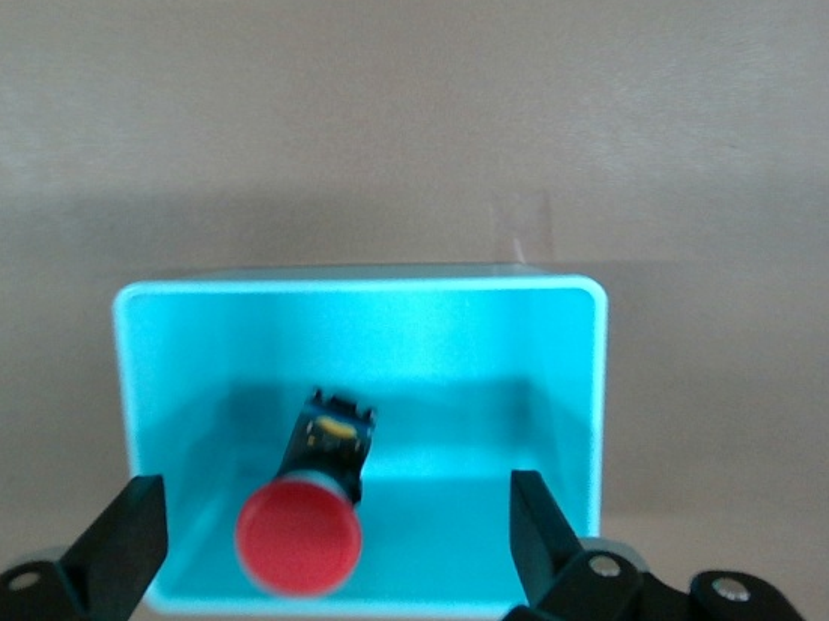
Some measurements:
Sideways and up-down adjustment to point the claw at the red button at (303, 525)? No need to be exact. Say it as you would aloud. one centimetre to the left, two centimetres down
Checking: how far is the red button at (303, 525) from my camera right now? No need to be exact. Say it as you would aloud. eighteen centimetres
